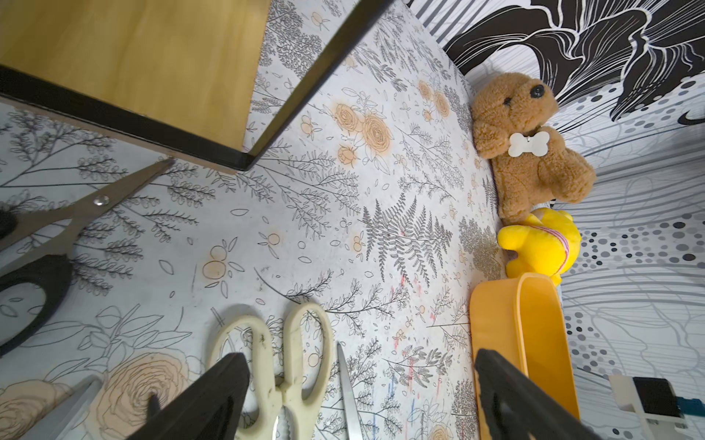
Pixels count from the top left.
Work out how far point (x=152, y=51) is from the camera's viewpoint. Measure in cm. The depth is 14.5 centimeters.
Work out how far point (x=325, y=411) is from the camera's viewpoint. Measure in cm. The depth is 18.5 centimeters.
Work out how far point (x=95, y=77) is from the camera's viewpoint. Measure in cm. The depth is 12.7 centimeters.
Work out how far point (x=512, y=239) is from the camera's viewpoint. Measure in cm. The depth is 40.4 centimeters.
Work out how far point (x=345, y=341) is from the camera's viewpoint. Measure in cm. The depth is 20.5 centimeters.
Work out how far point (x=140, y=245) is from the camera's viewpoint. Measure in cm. The depth is 13.5 centimeters.
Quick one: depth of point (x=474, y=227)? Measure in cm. That's 38.1 centimeters.
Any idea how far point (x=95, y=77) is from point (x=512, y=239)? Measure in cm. Somewhere around 48.6 centimeters.
